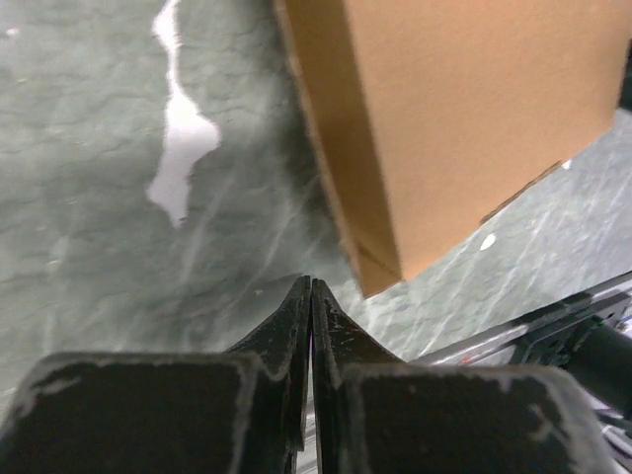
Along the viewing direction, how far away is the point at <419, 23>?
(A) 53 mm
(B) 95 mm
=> B
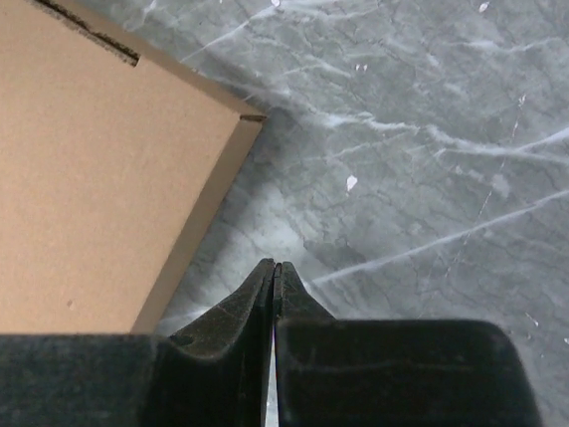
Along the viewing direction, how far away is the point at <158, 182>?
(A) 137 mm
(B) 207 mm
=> A
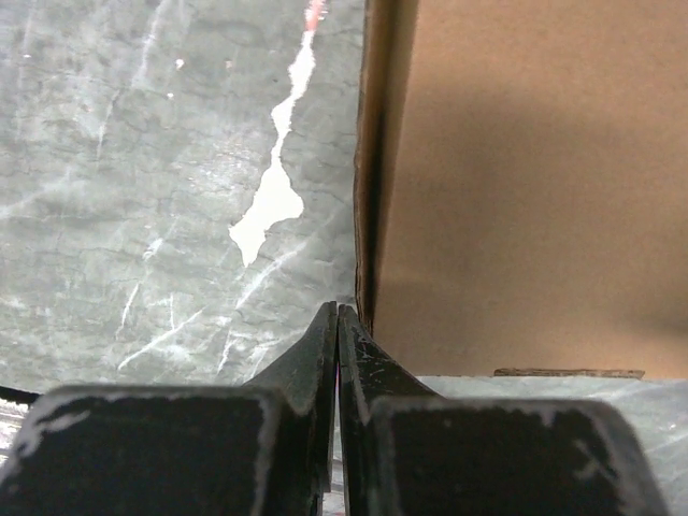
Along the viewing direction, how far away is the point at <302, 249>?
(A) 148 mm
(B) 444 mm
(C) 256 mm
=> A
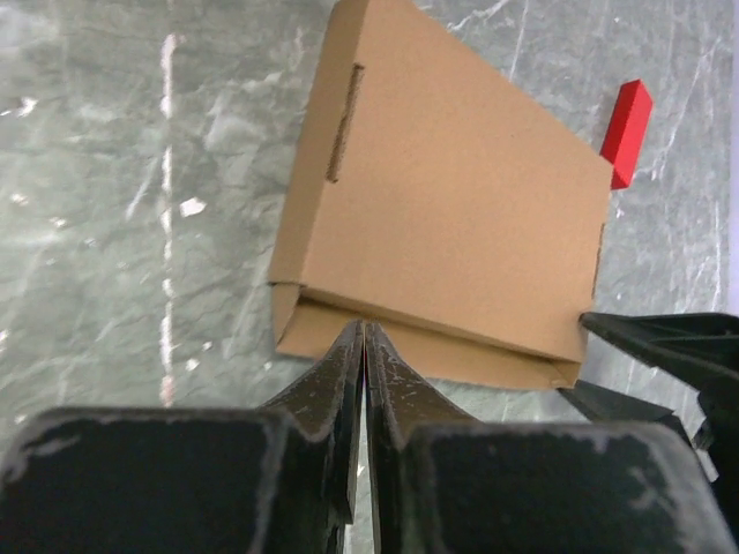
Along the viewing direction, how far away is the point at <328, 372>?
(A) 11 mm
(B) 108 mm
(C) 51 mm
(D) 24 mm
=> B
